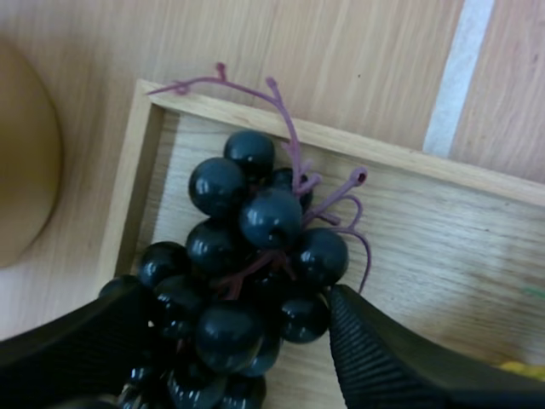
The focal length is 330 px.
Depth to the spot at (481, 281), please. 14.2 cm
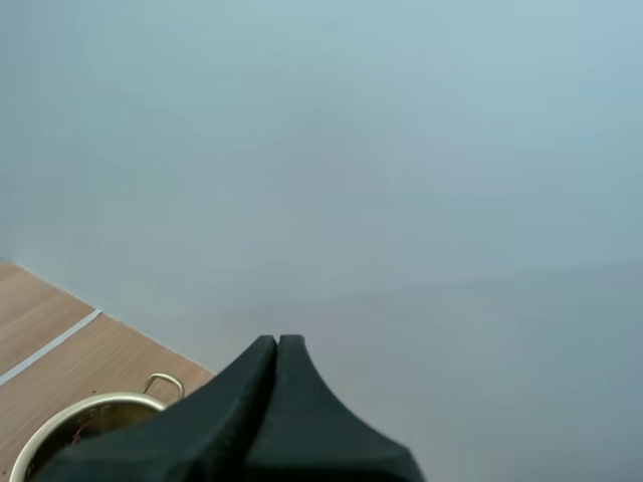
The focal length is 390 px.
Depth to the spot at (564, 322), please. 39.5 cm
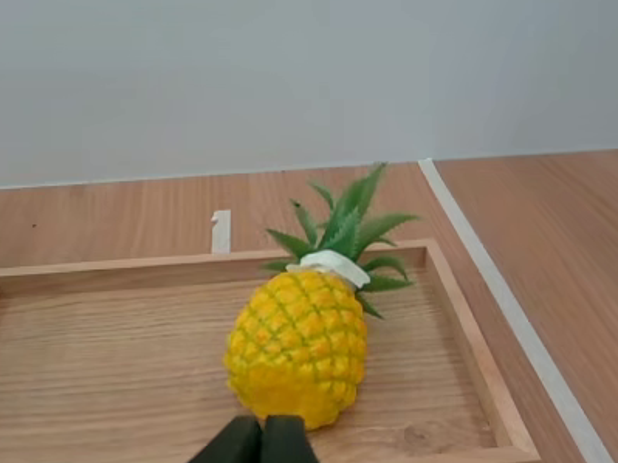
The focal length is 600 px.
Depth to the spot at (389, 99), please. 46.7 cm
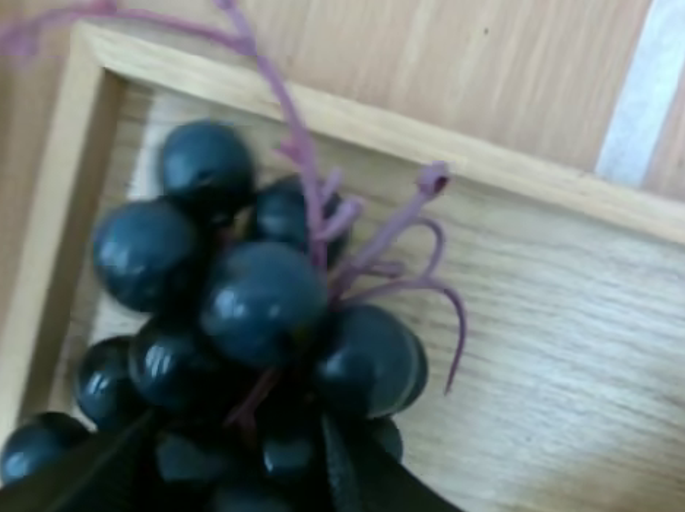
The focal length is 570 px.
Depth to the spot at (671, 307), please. 13.7 cm
